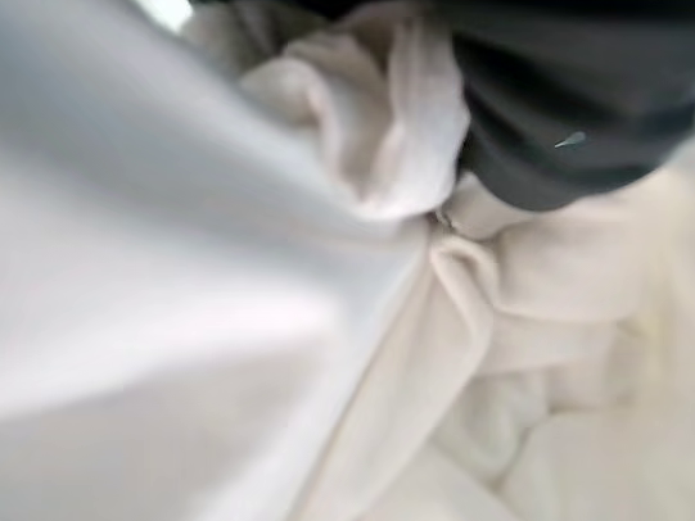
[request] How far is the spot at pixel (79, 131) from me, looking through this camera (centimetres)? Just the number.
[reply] 10.1
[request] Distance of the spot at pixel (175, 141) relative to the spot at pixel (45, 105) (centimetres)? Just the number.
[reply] 2.7
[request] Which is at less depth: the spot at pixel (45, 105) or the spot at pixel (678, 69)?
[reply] spot at pixel (678, 69)
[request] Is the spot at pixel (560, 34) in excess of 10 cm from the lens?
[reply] No.
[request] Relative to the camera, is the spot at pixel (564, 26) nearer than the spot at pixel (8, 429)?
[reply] Yes.
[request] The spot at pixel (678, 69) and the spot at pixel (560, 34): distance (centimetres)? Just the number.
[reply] 2.1
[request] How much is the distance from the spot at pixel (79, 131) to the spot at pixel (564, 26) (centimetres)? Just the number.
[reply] 10.6
